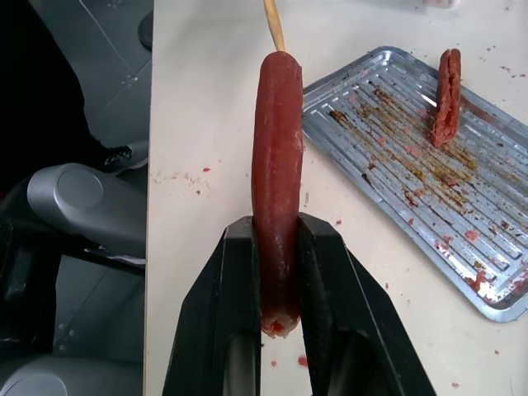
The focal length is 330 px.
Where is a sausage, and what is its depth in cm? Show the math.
Location: (277, 139)
Opposite edges: (273, 337), (280, 52)
Apparent span = √((280 - 273)² + (337 - 52)²) = 285 px
Actual span ≈ 8.6 cm
Depth = focal length · actual span / apparent span = 330 · 8.6 / 285 = 10.0 cm
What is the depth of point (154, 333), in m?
0.21
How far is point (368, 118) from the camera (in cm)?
27.5
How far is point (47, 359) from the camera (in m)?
0.31
